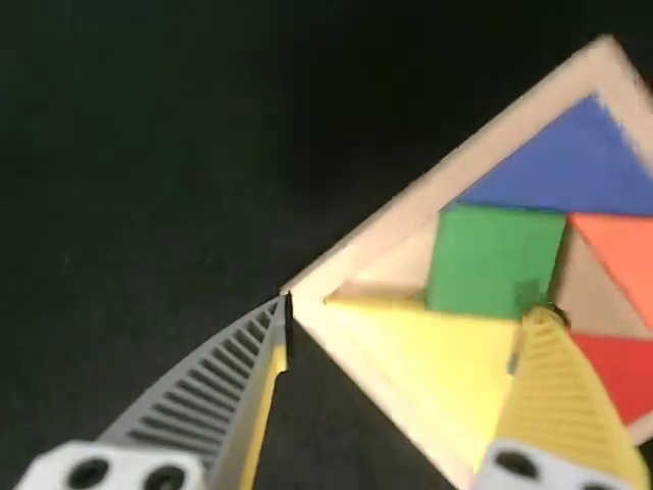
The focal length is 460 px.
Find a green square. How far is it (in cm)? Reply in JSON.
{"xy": [495, 256], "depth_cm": 13.8}
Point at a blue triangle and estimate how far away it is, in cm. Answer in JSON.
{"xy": [571, 164], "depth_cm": 12.9}
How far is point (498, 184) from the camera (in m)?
0.133
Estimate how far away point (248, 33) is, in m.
0.127
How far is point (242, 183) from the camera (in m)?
0.139
